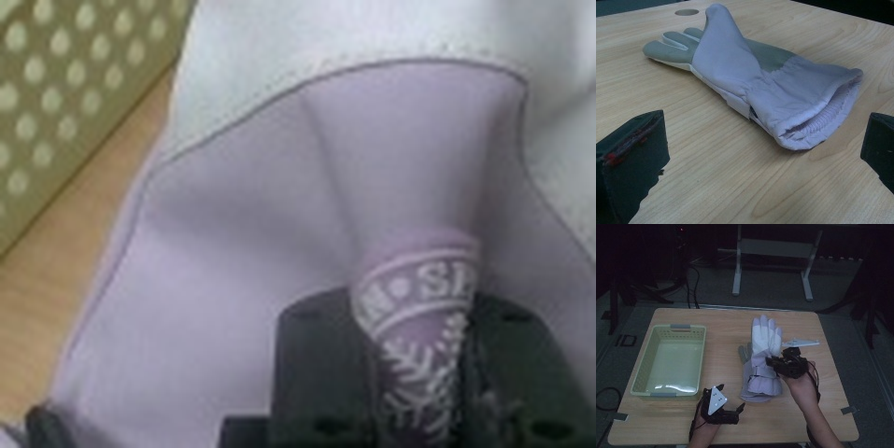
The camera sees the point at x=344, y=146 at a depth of 9.9 cm.
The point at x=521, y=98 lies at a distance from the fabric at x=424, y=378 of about 3.1 cm.
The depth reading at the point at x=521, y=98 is 9.7 cm.
